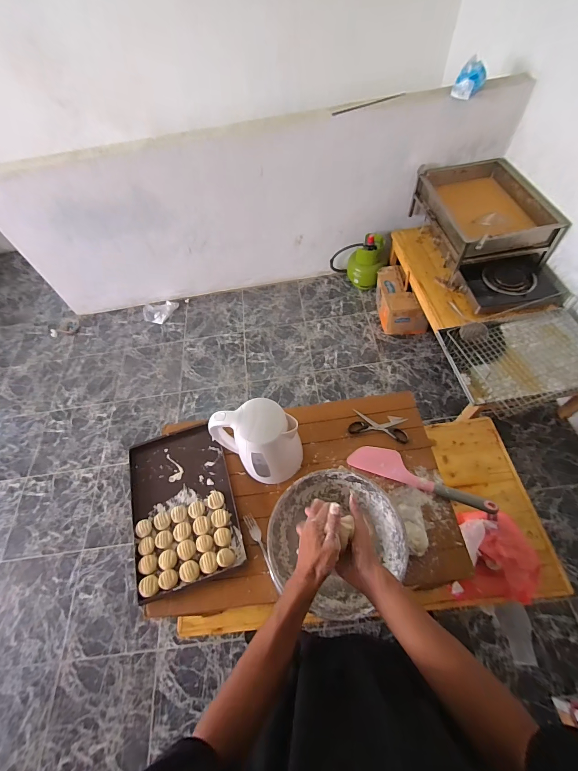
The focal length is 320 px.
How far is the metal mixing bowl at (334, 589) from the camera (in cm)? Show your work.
Edges: (337, 468), (337, 622)
Real size parallel to the image plane ~ 32.2 cm
Size in the image = 622 - 468 = 154 px
Depth = focal length * real size / size in the image = 320 * 32.2 / 154 = 66.9 cm
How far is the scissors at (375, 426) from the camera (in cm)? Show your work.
Edges: (348, 427), (408, 437)
Real size parallel to the image plane ~ 16.2 cm
Size in the image = sqrt((408 - 348)**2 + (437 - 427)**2) = 61 px
Depth = focal length * real size / size in the image = 320 * 16.2 / 61 = 85.0 cm
